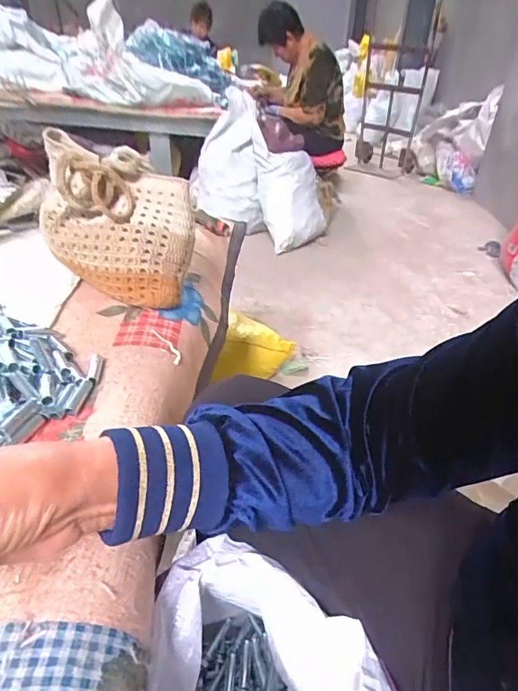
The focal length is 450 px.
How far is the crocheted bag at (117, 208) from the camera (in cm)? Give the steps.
Endpoints: (125, 146), (125, 304)
Actual span ≈ 20.2 cm
Span in the image = 304 − 146 = 158 px
Depth = focal length × actual span / span in the image = 450 × 20.2 / 158 = 57.5 cm
